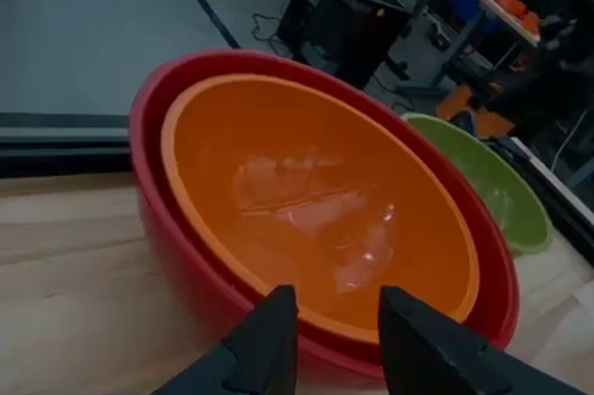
Relative to the gripper, the red bowl near (207, 281) is on the left.
Projected onto the approach axis, the distance from the fingertips to the red bowl near (207, 281) comes to 0.062 m.
